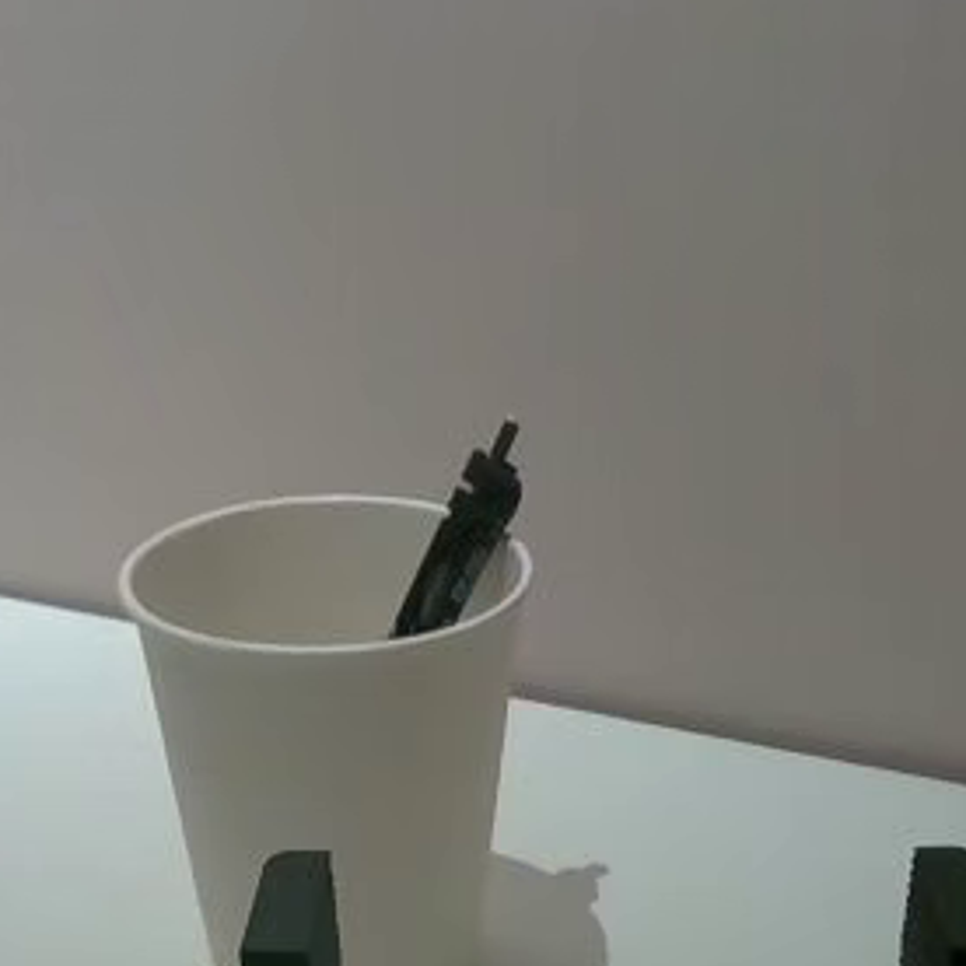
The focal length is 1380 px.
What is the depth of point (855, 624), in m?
0.44
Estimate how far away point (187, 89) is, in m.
0.45
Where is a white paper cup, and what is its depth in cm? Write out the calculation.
Position in the image: (337, 736)
Edges: (179, 812), (502, 731)
Apparent size = √((502 − 179)² + (812 − 731)²) = 333 px
True size ≈ 7.1 cm
Depth = focal length × true size ÷ apparent size = 1380 × 7.1 ÷ 333 = 29.4 cm
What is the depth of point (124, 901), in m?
0.38
